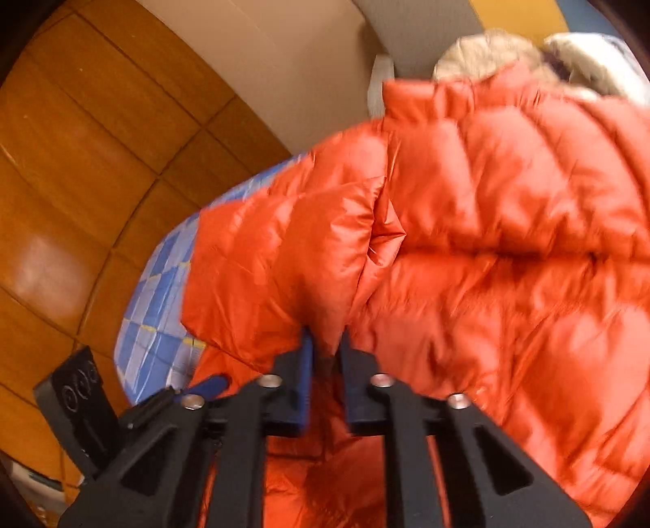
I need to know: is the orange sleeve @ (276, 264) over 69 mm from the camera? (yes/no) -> Yes.
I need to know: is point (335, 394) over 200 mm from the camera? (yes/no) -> No.
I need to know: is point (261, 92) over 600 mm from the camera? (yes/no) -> Yes.
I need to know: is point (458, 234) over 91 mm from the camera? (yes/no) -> Yes.
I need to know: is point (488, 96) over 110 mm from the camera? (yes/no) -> Yes.
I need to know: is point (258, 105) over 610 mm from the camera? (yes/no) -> Yes.
